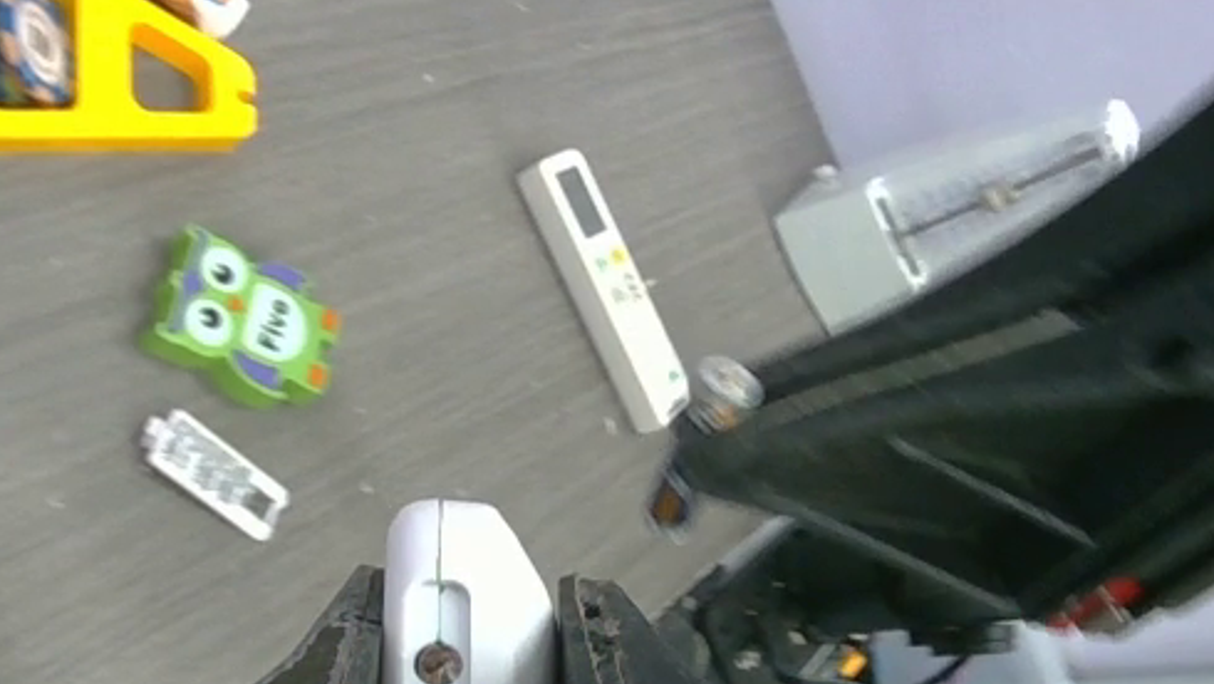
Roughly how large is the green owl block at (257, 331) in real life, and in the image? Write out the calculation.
Physical span ≈ 6.8 cm
Endpoints: (159, 288), (324, 361)
Span in the image = √((324 − 159)² + (361 − 288)²) = 180 px
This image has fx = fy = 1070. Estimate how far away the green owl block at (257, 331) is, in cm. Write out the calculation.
Depth = focal length × physical span / span in the image = 1070 × 6.8 / 180 = 40.4 cm
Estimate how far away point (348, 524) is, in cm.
43.6
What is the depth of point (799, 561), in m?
0.61
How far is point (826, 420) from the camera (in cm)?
19.0
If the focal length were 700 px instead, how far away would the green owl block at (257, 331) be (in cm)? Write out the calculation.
Depth = focal length × physical span / span in the image = 700 × 6.8 / 180 = 26.4 cm
